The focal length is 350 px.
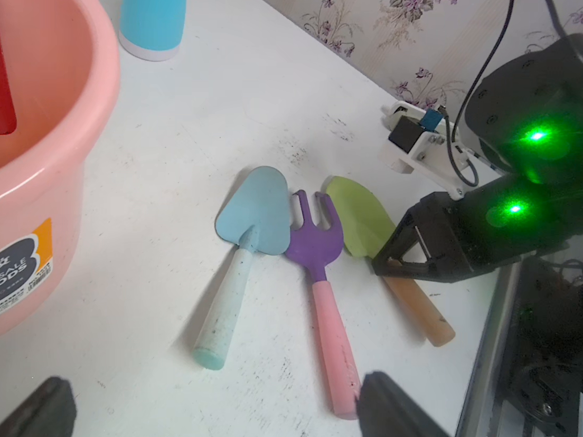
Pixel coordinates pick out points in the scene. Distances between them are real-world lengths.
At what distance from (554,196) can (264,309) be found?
0.731 ft

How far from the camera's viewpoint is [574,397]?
0.404m

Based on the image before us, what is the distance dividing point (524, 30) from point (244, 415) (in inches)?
25.17

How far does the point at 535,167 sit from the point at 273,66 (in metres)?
0.381

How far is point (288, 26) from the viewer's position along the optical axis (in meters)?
0.616

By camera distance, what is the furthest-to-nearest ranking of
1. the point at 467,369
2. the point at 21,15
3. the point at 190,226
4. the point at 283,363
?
the point at 467,369 → the point at 190,226 → the point at 283,363 → the point at 21,15

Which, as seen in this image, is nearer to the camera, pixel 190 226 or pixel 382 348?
pixel 190 226

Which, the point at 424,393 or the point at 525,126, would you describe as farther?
the point at 424,393

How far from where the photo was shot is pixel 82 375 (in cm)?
23.8

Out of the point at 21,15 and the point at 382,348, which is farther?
the point at 382,348

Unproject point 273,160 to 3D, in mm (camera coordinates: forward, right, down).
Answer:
(430, -25, -67)

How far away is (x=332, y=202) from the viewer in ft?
1.391

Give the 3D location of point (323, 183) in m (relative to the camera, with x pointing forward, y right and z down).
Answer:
(0.446, 0.034, -0.041)

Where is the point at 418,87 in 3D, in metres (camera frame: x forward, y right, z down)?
(0.701, 0.225, -0.229)

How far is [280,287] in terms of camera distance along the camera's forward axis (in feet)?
1.137

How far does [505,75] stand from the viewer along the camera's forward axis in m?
0.258

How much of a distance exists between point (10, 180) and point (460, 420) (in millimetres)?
394

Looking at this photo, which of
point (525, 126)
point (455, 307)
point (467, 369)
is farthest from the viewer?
point (455, 307)

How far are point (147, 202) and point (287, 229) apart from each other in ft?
0.461

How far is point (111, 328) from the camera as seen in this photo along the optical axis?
260 millimetres

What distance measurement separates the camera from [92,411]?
23.1 centimetres

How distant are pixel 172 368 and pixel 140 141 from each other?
0.219 m

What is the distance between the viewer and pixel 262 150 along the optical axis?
0.432 metres
